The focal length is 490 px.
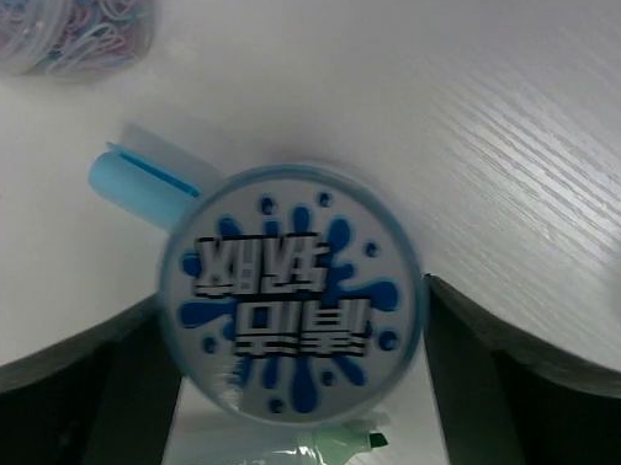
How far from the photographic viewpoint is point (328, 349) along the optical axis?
0.114m

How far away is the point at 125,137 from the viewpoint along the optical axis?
0.617ft

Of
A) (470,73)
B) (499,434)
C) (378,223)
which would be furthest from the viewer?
(470,73)

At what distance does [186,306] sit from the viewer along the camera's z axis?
0.389 feet

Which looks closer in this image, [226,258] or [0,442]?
[0,442]

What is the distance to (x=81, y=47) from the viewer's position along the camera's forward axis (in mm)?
150

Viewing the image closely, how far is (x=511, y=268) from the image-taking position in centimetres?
16.9

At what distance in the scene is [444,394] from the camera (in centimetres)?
12.2

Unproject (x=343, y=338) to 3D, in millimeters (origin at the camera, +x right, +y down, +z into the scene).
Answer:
(8, 25, 113)

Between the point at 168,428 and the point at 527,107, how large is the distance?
0.149 metres

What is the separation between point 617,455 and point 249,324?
0.262ft

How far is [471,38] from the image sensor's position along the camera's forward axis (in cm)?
16.3

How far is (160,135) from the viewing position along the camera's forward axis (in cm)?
18.6

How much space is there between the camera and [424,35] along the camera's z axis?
165 millimetres

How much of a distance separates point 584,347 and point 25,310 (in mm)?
219

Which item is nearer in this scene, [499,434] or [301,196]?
[499,434]

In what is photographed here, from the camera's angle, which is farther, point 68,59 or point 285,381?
point 68,59

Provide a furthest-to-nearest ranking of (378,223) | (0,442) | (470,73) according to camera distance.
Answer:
(470,73)
(378,223)
(0,442)

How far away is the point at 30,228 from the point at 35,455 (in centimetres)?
15.5

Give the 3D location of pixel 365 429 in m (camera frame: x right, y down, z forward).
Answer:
(0.021, 0.074, 0.183)

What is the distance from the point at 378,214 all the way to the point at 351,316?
24 mm

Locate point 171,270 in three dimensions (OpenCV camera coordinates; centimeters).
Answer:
(-3.3, 0.9, 11.8)
